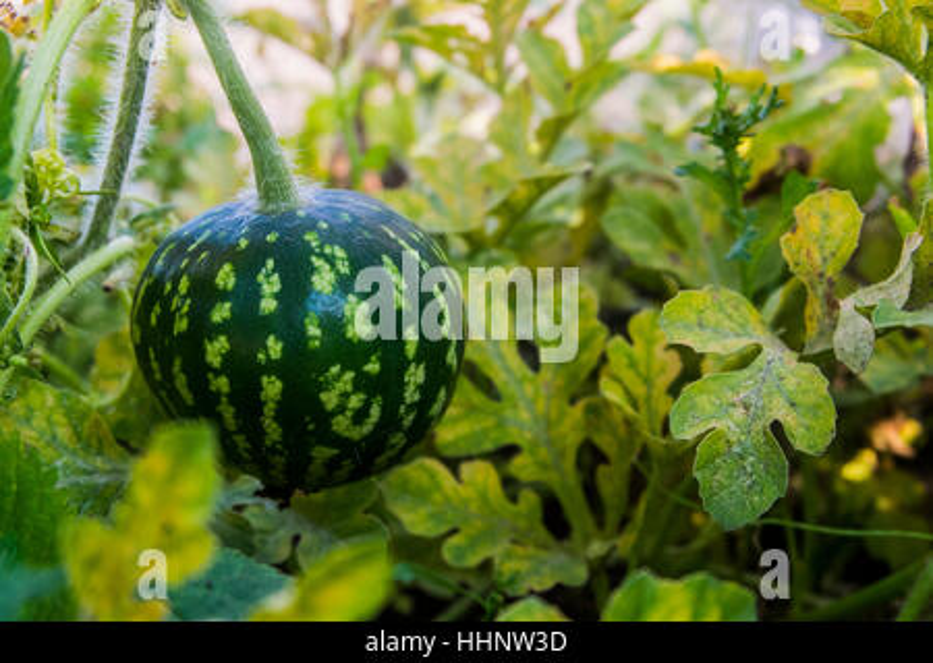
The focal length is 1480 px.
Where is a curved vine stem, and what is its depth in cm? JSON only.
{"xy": [75, 282], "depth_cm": 51.6}
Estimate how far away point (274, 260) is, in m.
0.498
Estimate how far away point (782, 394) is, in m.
0.487
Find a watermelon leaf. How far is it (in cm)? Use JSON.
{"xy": [148, 527], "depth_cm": 35.8}
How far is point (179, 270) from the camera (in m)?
0.507
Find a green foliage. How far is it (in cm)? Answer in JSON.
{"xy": [743, 405], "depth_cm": 48.7}
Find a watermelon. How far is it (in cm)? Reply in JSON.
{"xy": [295, 338], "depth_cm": 48.9}
